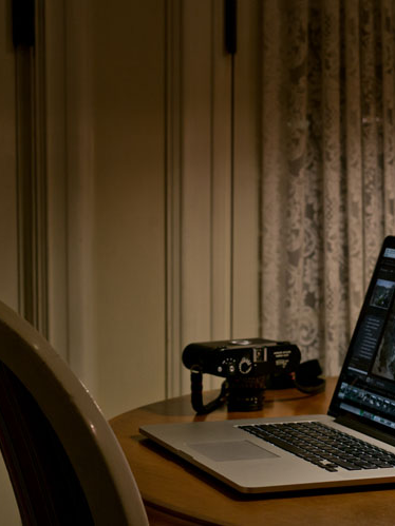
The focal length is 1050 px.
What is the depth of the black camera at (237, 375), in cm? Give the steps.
Edge pixels: (182, 365), (301, 354)
Physical size ≈ 19.4 cm
Size in pixels = √((301 - 182)² + (365 - 354)²) = 120 px
Distance from the camera = focal length · physical size / size in pixels = 1050 · 19.4 / 120 = 169.8 cm
